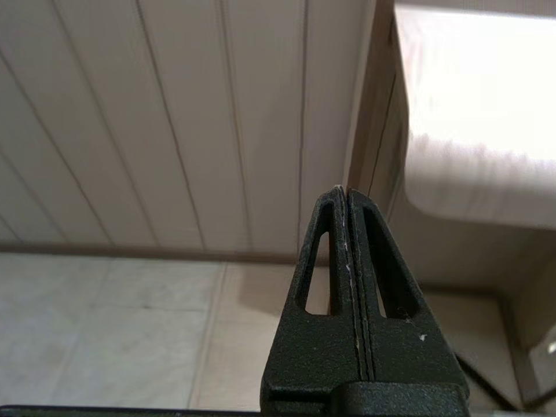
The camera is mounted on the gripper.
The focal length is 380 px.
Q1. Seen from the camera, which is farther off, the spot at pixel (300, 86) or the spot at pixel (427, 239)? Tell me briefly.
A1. the spot at pixel (427, 239)

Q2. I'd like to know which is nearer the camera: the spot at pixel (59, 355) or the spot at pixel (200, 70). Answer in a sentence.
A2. It looks like the spot at pixel (200, 70) is nearer.

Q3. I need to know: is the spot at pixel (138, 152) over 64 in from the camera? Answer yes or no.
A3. no

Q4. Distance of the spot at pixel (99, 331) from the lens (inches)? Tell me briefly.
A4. Roughly 40.9 in.

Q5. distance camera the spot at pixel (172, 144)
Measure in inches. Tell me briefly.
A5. Roughly 33.5 in from the viewpoint.

